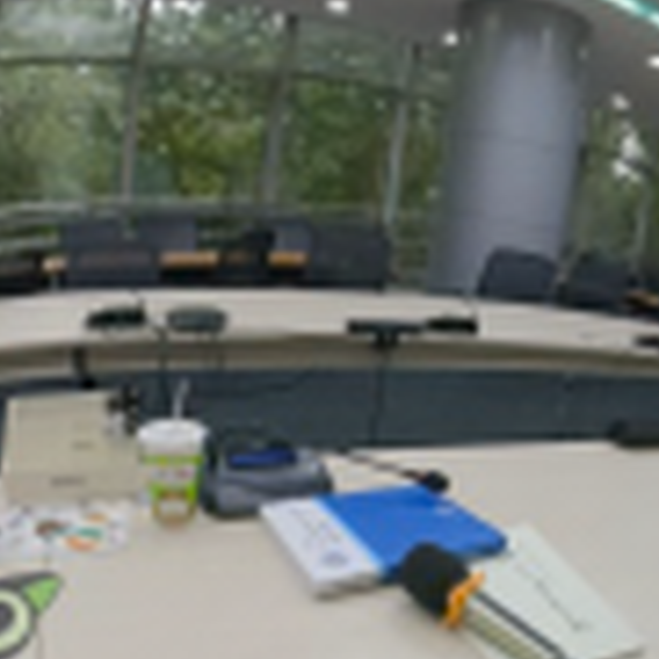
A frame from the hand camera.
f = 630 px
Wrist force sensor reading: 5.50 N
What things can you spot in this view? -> I can see pale tables, dark chairs, a lidded cup with a straw, a blue and white book, a microphone with a black foam top, some papers, a large round column and tall windows.
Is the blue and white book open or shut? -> It's shut.
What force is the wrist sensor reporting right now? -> The wrist force sensor is reading 5.50 N.
What is the distance between the point at 648,611 and the surface at 257,553, measured point to point? In m, please. Roughly is fine. -> Somewhere around 0.5 metres.
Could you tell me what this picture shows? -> It shows a meeting room with curved pale tables holding a drink, a book and microphones, with dark chairs and tall windows looking out on trees behind.
